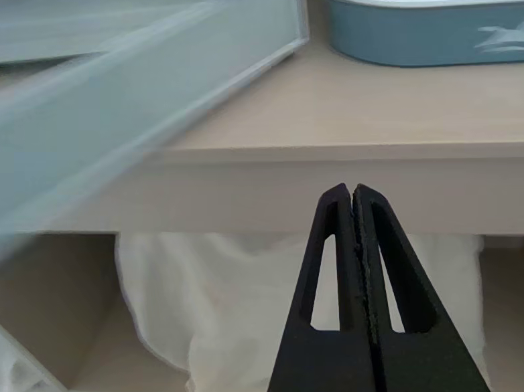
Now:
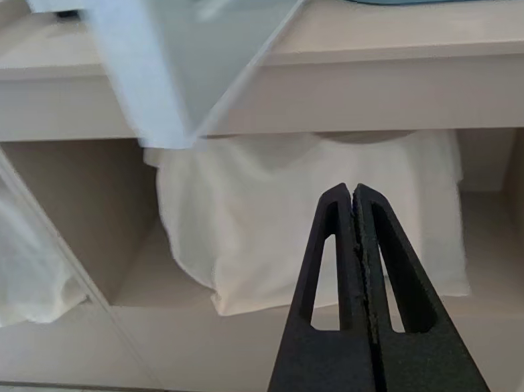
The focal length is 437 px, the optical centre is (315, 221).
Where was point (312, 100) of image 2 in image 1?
[298, 200]
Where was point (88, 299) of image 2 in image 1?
[42, 383]
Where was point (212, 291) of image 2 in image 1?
[186, 376]
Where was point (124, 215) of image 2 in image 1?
[86, 281]
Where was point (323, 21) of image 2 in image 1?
[313, 90]
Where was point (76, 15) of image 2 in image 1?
[3, 68]
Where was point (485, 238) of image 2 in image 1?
[506, 312]
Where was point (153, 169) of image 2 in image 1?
hidden
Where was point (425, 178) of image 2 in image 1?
[440, 264]
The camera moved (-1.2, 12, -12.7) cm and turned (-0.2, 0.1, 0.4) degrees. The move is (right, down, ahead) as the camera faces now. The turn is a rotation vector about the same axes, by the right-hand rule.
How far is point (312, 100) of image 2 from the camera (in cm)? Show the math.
Same point in image 1: (298, 200)
Lens distortion: small
Corrected for the turn = (298, 200) rotated by (0.2, -0.1, -0.4) degrees = (297, 199)
Shift in y = 199 − 100 = 99 px
Pixels from centre = 199 − 221 = -22 px
Depth = (focal length × move down − pixels from centre × move ahead) ÷ shift = (437 × 12 − (-22) × (-12.7)) ÷ 99 = (5244 − 279.4) ÷ 99 = 4964.6 ÷ 99 = 50.1 cm
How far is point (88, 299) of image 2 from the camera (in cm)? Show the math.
Same point in image 1: (42, 383)
Lens distortion: small
Corrected for the turn = (42, 383) rotated by (0.2, -0.1, -0.4) degrees = (42, 383)
Shift in y = 383 − 299 = 84 px
Pixels from centre = 383 − 221 = 162 px
Depth = (focal length × move down − pixels from centre × move ahead) ÷ shift = (437 × 12 − 162 × (-12.7)) ÷ 84 = (5244 − (-2057.4)) ÷ 84 = 7301.4 ÷ 84 = 86.9 cm
